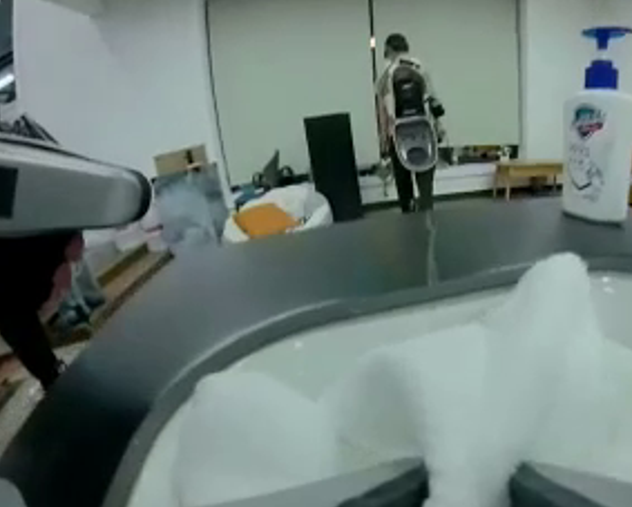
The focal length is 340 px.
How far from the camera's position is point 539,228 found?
9.24 inches

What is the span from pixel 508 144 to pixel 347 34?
7.628 feet

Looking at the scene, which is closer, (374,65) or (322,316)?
(322,316)

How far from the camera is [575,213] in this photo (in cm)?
24.0

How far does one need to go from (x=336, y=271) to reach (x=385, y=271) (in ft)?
0.12

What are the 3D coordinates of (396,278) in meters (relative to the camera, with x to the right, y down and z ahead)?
(0.049, 0.015, 0.209)

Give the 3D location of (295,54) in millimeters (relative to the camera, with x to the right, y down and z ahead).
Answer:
(-348, -2151, 3704)

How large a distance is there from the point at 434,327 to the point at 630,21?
4646mm

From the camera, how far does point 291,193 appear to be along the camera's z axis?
3332 mm

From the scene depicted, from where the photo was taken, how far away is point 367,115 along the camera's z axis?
3859mm

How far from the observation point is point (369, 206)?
13.065 feet

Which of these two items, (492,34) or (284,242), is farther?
(492,34)

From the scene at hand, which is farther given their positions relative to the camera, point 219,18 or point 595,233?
point 219,18

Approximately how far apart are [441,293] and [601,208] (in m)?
0.17

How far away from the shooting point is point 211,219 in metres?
3.63

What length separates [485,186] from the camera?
3.81 meters

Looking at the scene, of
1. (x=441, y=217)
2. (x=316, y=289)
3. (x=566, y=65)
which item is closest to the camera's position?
(x=316, y=289)

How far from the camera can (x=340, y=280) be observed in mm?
227

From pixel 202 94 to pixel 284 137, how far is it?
39.63 inches

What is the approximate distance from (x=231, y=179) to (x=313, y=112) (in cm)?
119.6

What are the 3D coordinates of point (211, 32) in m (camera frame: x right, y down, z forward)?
(-1.304, -2.360, 3.686)

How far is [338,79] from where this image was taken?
375.1 centimetres

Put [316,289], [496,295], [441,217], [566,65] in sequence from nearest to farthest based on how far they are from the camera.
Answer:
[496,295]
[316,289]
[441,217]
[566,65]
